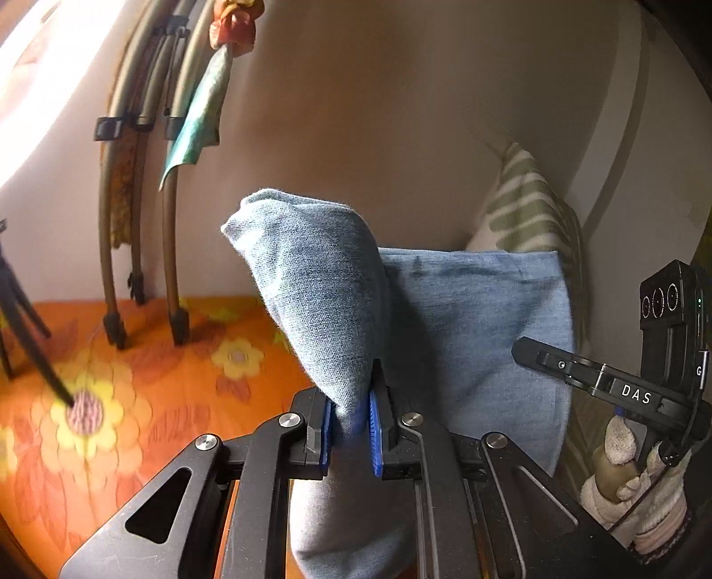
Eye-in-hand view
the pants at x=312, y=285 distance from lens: 10 centimetres
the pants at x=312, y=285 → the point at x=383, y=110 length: 32 centimetres
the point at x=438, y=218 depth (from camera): 48 centimetres
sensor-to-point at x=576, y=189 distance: 66 centimetres
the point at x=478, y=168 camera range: 44 centimetres
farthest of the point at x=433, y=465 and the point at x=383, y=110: The point at x=383, y=110
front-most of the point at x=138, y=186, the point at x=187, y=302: The point at x=138, y=186
